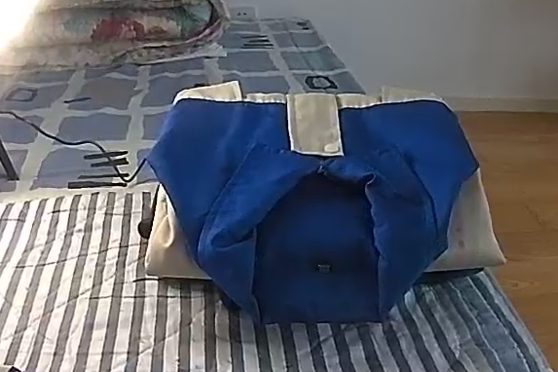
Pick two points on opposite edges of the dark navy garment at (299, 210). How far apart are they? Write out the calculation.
True span ~ 23.3 cm
Endpoints: (174, 209), (450, 212)
Apparent span = sqrt((450 - 174)**2 + (212 - 209)**2) = 276 px
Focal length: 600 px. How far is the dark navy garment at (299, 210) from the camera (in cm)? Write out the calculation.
Depth = focal length * true span / apparent span = 600 * 23.3 / 276 = 50.7 cm
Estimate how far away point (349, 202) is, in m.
0.513
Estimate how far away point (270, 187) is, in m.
0.508
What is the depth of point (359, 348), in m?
0.481
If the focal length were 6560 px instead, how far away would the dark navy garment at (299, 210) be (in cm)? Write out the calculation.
Depth = focal length * true span / apparent span = 6560 * 23.3 / 276 = 553.8 cm
